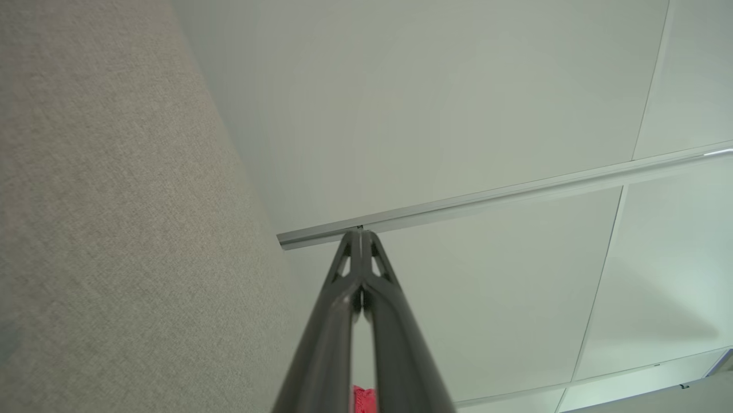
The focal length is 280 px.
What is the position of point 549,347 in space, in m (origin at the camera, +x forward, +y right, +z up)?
(1.170, 0.753, -0.548)

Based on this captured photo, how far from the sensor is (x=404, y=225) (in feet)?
2.70

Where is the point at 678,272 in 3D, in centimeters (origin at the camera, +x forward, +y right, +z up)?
(100.1, 114.7, -20.1)

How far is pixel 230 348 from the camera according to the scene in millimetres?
256

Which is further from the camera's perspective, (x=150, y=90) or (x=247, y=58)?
(x=247, y=58)

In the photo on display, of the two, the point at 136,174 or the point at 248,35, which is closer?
the point at 136,174

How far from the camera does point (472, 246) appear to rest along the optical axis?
87.9 cm

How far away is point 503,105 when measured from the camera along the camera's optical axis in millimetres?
665

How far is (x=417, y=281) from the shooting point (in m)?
0.94

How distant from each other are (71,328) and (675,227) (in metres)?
1.39

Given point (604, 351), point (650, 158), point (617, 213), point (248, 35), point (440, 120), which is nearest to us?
point (248, 35)

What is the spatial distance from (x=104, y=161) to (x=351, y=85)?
53.1 centimetres

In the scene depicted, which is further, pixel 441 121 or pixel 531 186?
pixel 531 186

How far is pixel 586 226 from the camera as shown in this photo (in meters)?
0.87

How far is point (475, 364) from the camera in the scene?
1187mm

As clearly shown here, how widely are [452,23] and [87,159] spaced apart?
0.65 metres

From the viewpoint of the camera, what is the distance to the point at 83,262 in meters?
0.15

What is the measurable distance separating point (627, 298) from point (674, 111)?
0.72 metres

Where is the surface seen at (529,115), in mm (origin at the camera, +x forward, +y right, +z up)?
(680, 387, 251)

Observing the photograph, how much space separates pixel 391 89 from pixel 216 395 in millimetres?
620

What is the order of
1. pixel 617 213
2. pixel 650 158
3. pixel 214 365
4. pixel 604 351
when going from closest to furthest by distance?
pixel 214 365 → pixel 650 158 → pixel 617 213 → pixel 604 351

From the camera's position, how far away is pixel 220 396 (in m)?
0.23

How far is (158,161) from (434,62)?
576 millimetres
